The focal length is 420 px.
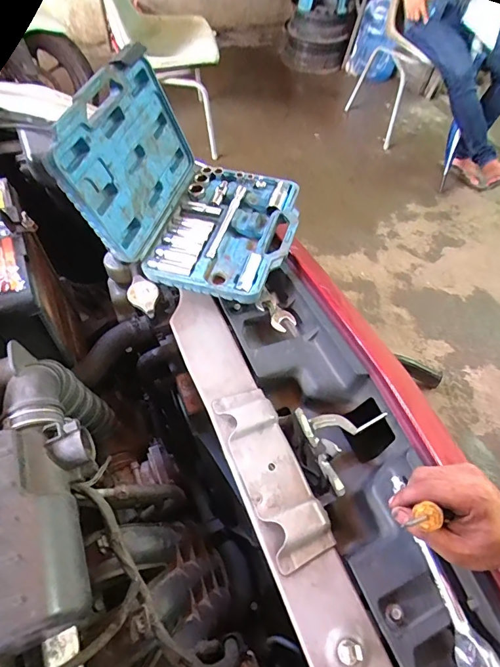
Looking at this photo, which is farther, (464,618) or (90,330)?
(90,330)

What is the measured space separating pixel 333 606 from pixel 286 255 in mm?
416

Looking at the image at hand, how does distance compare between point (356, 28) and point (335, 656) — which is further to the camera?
point (356, 28)

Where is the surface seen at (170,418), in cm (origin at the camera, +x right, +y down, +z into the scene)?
(-13.8, 14.7, 72.6)

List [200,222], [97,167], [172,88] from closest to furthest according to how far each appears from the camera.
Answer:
[97,167], [200,222], [172,88]

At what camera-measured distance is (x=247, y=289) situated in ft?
1.836

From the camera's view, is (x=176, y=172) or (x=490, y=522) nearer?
(x=490, y=522)

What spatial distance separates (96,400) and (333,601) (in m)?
0.378

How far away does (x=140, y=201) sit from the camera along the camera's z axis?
23.01 inches

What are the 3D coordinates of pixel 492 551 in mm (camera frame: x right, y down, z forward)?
(214, 192, 372)

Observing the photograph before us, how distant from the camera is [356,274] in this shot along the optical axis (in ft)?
5.409

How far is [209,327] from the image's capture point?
0.565 meters

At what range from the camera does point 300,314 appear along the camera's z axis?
593 millimetres

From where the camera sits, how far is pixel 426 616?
41.1 cm

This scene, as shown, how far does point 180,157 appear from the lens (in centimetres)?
66.5

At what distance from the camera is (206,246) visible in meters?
0.600

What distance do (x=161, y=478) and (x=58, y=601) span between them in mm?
254

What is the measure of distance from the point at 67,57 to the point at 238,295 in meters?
1.642

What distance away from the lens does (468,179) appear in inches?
83.08

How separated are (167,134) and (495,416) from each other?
132.8cm

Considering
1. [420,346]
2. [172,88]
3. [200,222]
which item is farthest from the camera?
[172,88]

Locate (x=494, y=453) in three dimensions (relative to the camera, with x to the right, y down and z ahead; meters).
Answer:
(0.760, 0.374, 1.306)

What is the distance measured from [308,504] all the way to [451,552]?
13.7cm
